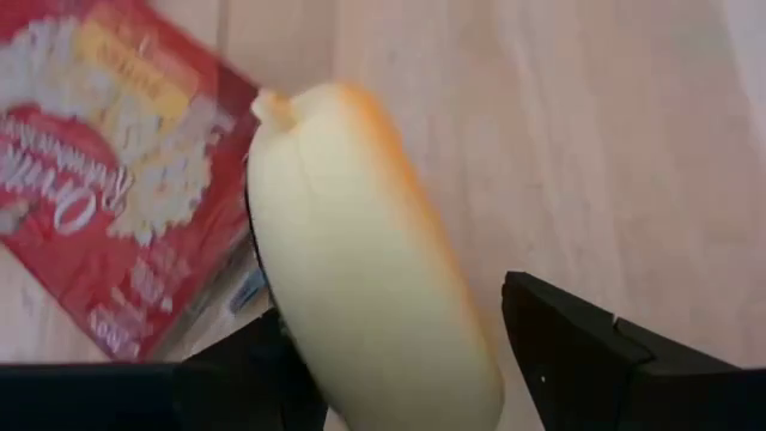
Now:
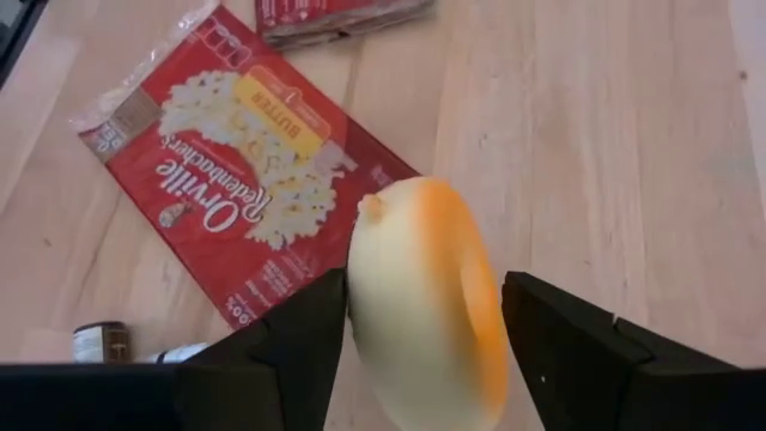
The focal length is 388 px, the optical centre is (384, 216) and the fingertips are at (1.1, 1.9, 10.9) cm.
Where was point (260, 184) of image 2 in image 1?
[119, 164]
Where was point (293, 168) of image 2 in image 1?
[158, 137]
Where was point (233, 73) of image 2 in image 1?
[71, 20]
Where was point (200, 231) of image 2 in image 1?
[51, 233]
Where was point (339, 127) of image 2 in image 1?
[209, 76]
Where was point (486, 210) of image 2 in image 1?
[407, 148]
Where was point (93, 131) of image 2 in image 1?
out of view
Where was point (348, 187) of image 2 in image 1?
[226, 153]
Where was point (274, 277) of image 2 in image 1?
[145, 280]
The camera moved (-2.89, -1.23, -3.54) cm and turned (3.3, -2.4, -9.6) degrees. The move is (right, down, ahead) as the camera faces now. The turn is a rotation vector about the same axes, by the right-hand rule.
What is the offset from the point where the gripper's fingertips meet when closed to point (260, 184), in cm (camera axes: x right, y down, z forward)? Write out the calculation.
Match in image 1: (119, 164)
Lens distortion: small
Without the rotation = (119, 164) rotated by (-3.3, 2.4, 9.6) degrees = (154, 147)
Disparity in x = 154 - 260 = -106 px
Pixels from centre = 154 - 384 = -230 px
Depth = (focal length · move right - pixels from centre · move ahead) / disparity = (388 · (-2.89) - (-230) · (-3.54)) / (-106) = (-1121.32 - 814.2) / (-106) = -1935.52 / (-106) = 18.3 cm
Right of the camera = (x - centre x) · depth / focal length = (260 - 384) · 18.3 / 388 = -5.8 cm
Down from the camera = (y - centre y) · depth / focal length = (184 - 216) · 18.3 / 388 = -1.5 cm
From the fingertips = (right, down, depth) - fingertips = (-5.8, -1.5, 18.3) - (1.1, 1.9, 10.9) = (-6.9, -3.4, 7.4) cm
Between the fingers? no
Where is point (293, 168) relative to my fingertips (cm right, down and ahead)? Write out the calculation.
Match in image 1: (158, 137)
Lens distortion: small
Without the rotation = (158, 137) rotated by (-3.3, 2.4, 9.6) degrees = (196, 128)
Disparity in x = 196 - 293 = -97 px
Pixels from centre = 196 - 384 = -188 px
Depth = (focal length · move right - pixels from centre · move ahead) / disparity = (388 · (-2.89) - (-188) · (-3.54)) / (-97) = (-1121.32 - 665.52) / (-97) = -1786.84 / (-97) = 18.4 cm
Right of the camera = (x - centre x) · depth / focal length = (293 - 384) · 18.4 / 388 = -4.3 cm
Down from the camera = (y - centre y) · depth / focal length = (168 - 216) · 18.4 / 388 = -2.3 cm
From the fingertips = (right, down, depth) - fingertips = (-4.3, -2.3, 18.4) - (1.1, 1.9, 10.9) = (-5.4, -4.2, 7.5) cm
Between the fingers? no
